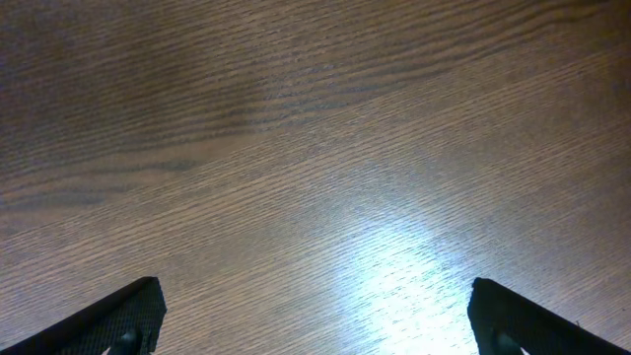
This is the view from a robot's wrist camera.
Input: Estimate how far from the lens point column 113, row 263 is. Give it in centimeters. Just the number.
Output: 17.5
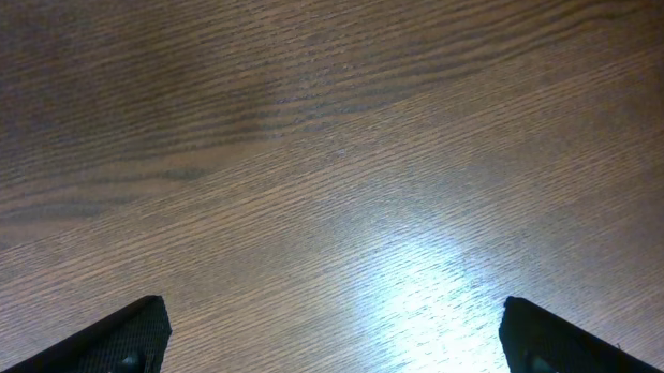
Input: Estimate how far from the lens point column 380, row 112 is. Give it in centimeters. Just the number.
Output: 19.4
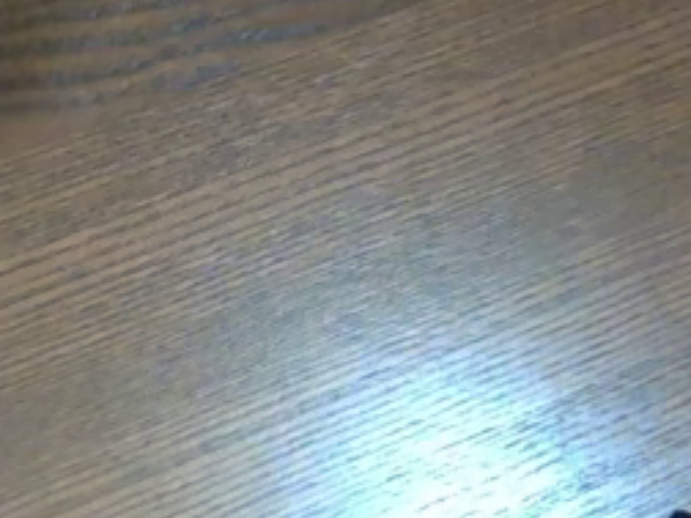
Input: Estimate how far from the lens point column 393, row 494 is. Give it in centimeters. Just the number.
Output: 21.1
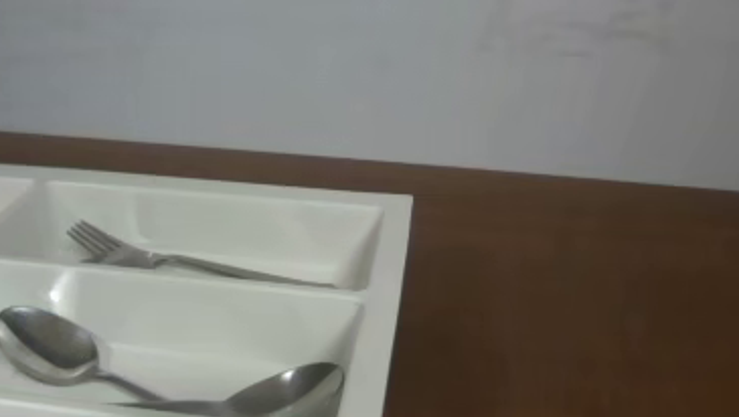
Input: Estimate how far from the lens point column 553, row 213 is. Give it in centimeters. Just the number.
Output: 56.1
